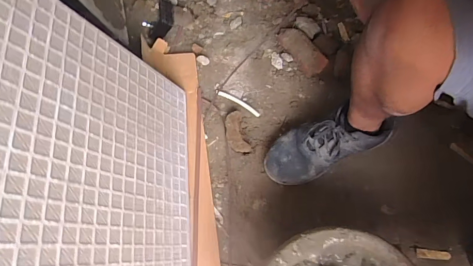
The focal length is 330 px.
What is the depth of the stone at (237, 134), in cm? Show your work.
Endpoints: (231, 111), (244, 153)
True span ≈ 9.1 cm
Span in the image = sqrt((244 - 231)^2 + (153 - 111)^2) = 44 px
Distance from the camera = focal length * true span / span in the image = 330 * 9.1 / 44 = 68.2 cm
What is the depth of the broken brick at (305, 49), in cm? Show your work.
Endpoints: (281, 29), (320, 72)
True span ≈ 13.5 cm
Span in the image = sqrt((320 - 281)^2 + (72 - 29)^2) = 58 px
Distance from the camera = focal length * true span / span in the image = 330 * 13.5 / 58 = 76.8 cm
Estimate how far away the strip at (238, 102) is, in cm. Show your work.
Endpoints: (216, 90), (260, 114)
True span ≈ 11.2 cm
Span in the image = sqrt((260 - 216)^2 + (114 - 90)^2) = 50 px
Distance from the camera = focal length * true span / span in the image = 330 * 11.2 / 50 = 73.9 cm
